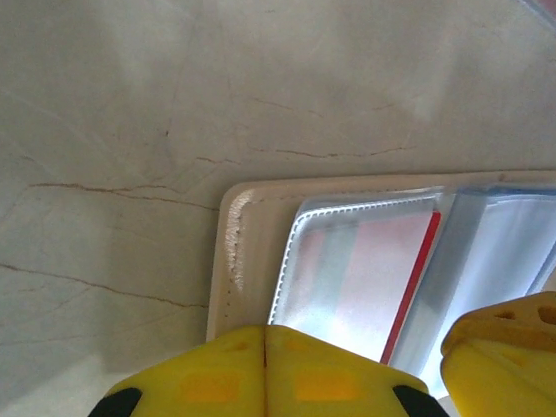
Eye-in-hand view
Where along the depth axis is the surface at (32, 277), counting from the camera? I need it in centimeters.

7 cm.

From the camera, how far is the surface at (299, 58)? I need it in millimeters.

77 mm.

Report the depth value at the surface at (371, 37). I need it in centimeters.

8 cm.

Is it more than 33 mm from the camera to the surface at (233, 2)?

Yes.

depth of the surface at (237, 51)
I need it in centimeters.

7 cm.

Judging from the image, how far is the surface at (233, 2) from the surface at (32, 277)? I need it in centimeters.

6 cm.

